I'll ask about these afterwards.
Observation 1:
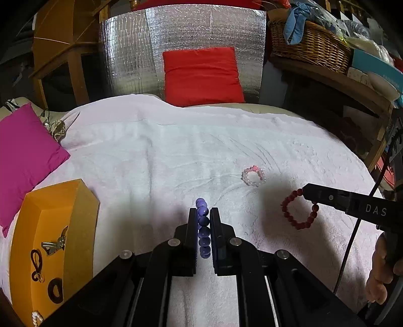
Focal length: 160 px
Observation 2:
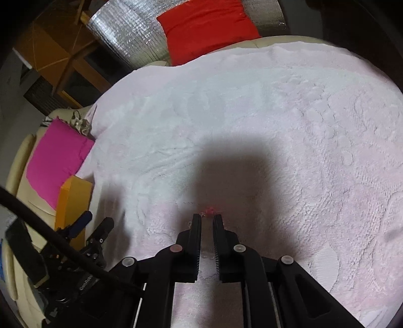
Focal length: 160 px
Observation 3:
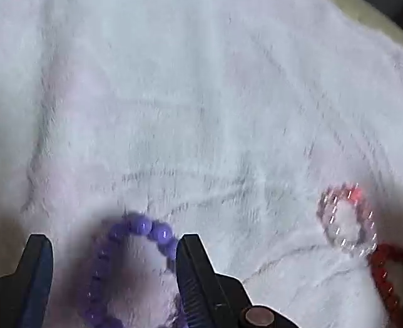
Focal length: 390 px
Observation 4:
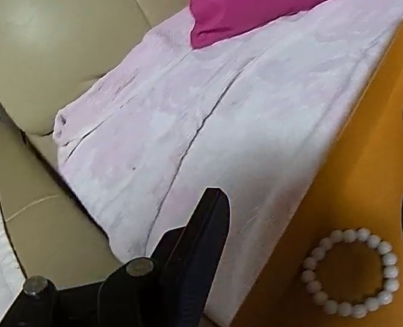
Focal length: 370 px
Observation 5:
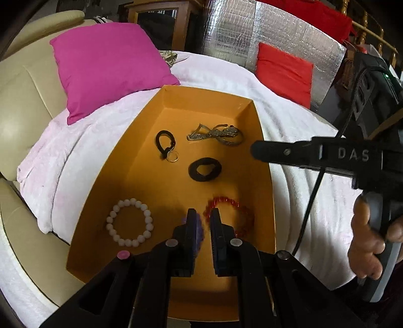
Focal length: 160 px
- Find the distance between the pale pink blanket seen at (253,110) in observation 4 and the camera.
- 0.354 m
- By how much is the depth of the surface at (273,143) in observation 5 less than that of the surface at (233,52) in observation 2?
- 0.182 m
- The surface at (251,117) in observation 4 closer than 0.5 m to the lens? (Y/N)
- Y
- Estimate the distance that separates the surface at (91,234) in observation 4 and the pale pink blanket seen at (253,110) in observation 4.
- 0.207 m
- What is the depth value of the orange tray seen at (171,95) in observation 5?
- 0.311 m
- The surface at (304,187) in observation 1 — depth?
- 0.149 m
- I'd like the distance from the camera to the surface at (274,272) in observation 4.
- 0.208 m
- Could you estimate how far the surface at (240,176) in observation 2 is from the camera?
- 0.155 m
